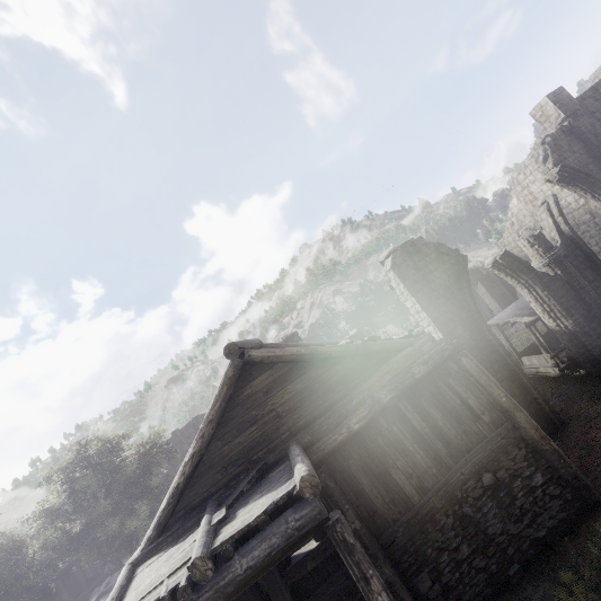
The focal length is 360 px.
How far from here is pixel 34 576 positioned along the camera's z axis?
2421cm

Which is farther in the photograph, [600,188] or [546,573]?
[600,188]

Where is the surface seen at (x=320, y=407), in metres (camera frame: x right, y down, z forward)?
(0.54, 2.74, 9.24)

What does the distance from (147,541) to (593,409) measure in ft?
45.6

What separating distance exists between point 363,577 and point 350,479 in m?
2.53

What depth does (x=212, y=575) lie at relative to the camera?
255 inches

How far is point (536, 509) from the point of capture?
27.3 ft

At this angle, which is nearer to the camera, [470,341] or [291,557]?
[291,557]

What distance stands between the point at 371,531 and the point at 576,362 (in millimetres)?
13592

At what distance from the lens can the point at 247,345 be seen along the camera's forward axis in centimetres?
1028

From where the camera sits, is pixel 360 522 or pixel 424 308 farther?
pixel 424 308

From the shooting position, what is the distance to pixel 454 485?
857 cm

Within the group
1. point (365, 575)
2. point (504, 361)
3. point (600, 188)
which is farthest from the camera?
point (600, 188)

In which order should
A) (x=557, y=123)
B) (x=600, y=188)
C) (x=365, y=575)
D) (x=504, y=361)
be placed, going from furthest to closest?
(x=557, y=123) > (x=600, y=188) > (x=504, y=361) > (x=365, y=575)

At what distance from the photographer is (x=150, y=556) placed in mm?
8341

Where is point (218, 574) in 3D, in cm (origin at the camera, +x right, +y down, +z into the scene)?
(-141, 476, 642)

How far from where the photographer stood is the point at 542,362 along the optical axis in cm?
1691

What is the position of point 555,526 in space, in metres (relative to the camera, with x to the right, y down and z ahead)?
(5.95, 5.26, 8.28)

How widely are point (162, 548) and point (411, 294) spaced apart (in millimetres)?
10192

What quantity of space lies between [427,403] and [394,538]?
10.3ft

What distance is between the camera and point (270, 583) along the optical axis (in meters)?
7.90

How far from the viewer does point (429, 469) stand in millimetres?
8686

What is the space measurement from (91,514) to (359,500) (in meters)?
21.1
